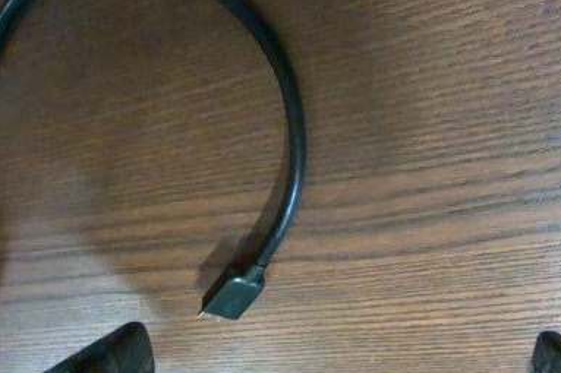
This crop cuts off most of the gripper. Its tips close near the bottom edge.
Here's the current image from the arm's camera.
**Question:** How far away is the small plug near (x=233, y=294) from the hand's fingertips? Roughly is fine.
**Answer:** ~9 centimeters

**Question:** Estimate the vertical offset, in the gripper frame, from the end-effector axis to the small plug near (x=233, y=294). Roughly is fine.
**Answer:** down 4 centimeters

